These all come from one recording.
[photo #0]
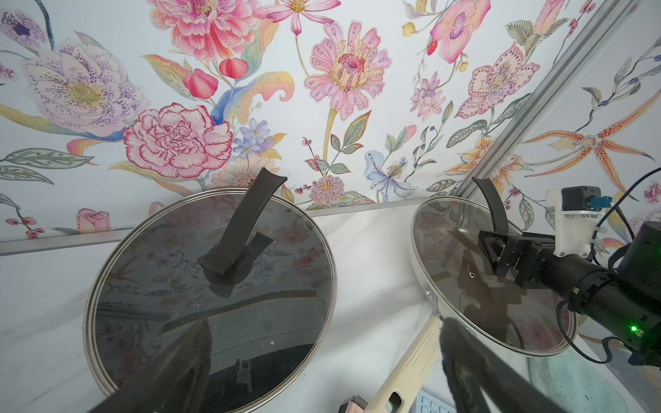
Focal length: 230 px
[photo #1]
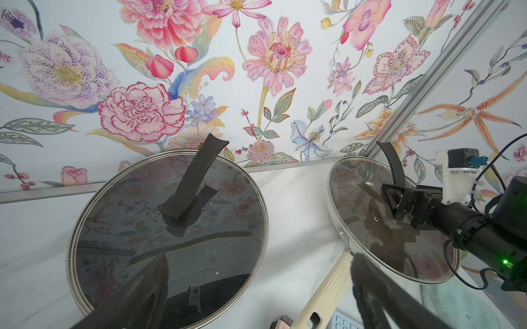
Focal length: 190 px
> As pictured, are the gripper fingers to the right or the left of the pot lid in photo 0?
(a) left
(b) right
a
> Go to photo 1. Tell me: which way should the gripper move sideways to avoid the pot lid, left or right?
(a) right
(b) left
b
